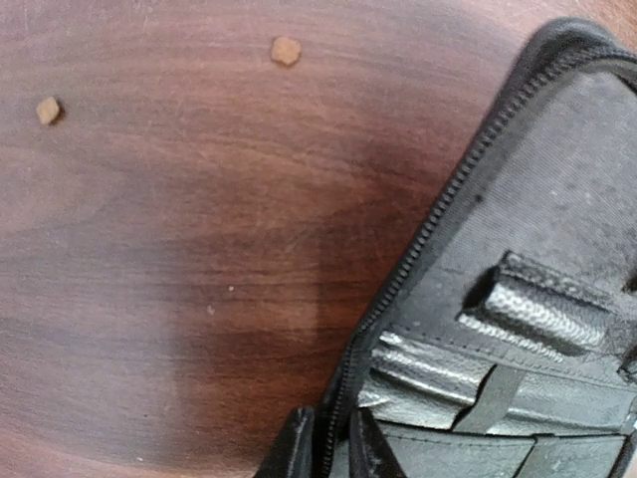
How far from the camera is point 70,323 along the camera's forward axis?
0.082m

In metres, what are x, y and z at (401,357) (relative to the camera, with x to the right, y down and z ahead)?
(0.023, 0.033, 0.097)

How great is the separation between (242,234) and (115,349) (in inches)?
2.12

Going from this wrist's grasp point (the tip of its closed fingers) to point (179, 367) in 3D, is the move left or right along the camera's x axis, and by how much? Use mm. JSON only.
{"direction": "left", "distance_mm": 45}

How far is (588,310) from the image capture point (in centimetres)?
10.3

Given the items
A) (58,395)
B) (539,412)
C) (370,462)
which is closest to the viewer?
(370,462)

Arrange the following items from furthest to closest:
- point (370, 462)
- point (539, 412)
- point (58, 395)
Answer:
point (539, 412), point (58, 395), point (370, 462)

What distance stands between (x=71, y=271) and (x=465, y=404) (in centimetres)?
13.7

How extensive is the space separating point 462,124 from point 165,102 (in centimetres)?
9.1

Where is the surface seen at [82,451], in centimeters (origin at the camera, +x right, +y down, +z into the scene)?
(-9.0, 7.4, 8.5)

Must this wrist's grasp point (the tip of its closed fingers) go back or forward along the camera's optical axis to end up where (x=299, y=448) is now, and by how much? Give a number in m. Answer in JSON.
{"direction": "back", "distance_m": 0.027}

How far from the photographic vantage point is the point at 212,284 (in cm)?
8.9

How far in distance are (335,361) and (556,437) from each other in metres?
0.125

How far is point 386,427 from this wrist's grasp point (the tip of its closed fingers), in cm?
2.0

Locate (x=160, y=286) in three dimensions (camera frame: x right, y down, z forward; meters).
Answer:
(-0.047, 0.010, 0.087)

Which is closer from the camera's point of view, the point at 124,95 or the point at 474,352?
the point at 124,95

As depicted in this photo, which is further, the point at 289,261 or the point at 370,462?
the point at 289,261

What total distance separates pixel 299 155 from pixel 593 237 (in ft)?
0.364

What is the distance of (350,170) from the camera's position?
0.093 meters

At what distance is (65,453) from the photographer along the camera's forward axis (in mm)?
84

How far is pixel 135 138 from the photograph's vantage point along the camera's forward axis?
0.266 ft

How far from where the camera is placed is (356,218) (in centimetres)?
9.4

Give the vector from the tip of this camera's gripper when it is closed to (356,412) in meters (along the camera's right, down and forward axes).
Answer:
(0.007, -0.010, -0.012)

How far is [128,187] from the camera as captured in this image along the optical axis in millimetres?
82

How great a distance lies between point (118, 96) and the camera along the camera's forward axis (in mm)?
79

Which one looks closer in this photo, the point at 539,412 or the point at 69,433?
the point at 69,433

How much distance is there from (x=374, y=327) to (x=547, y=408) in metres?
0.098
